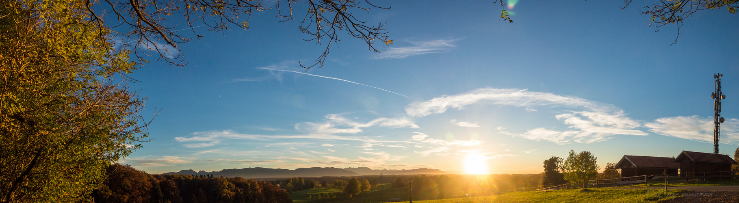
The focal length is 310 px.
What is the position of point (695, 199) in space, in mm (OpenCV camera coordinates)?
(15755, 4738, 14766)

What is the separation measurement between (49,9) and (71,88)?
4599 mm

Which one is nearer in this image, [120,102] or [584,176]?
[120,102]

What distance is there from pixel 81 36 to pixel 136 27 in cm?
563

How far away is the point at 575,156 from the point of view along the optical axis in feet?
171

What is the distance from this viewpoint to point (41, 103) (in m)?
9.55

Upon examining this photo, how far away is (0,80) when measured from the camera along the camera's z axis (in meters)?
8.50

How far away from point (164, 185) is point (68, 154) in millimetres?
62971

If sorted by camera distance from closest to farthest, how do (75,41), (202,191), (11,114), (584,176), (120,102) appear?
(11,114), (75,41), (120,102), (584,176), (202,191)

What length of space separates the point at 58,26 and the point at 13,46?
1043 mm

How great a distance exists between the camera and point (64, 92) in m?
10.4

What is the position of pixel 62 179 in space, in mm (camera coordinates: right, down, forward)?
(-10824, 2760, 10789)

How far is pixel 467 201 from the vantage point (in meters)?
26.1

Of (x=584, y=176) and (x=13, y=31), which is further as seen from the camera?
(x=584, y=176)

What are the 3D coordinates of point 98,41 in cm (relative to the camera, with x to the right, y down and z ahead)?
(-942, -208, 1061)

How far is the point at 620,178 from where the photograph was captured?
3228 centimetres

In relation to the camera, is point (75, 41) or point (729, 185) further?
point (729, 185)

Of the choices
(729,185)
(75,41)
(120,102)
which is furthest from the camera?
(729,185)

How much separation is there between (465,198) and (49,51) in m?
31.1

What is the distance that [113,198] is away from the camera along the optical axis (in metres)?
48.5

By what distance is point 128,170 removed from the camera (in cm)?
5384

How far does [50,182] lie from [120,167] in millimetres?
42807

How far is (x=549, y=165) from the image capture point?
256 feet
